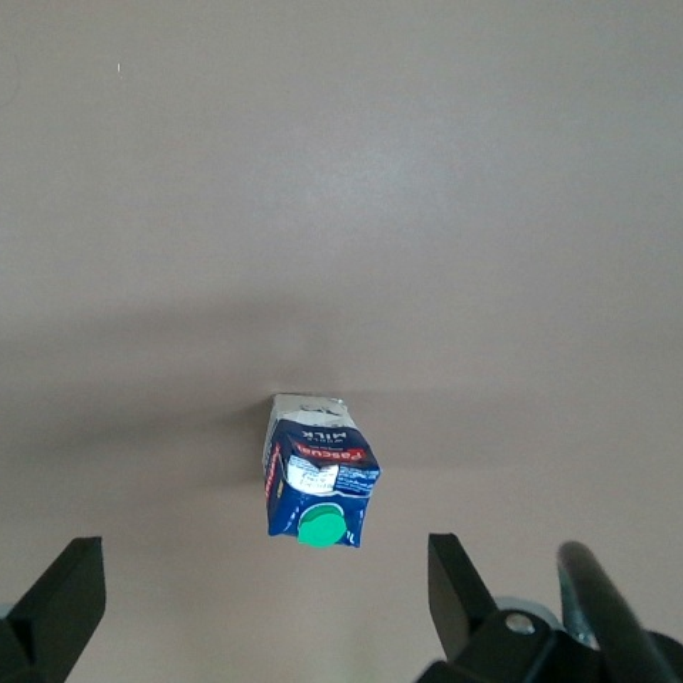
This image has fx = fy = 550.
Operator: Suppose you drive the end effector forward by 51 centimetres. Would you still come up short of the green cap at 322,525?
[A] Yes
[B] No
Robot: [B]
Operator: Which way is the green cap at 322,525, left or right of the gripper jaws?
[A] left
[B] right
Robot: [B]
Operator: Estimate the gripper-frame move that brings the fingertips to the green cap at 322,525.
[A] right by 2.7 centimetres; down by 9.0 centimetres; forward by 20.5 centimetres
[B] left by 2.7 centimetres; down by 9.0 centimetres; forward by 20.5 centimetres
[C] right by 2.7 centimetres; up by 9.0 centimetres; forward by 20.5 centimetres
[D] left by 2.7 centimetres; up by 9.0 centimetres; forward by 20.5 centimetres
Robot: [A]
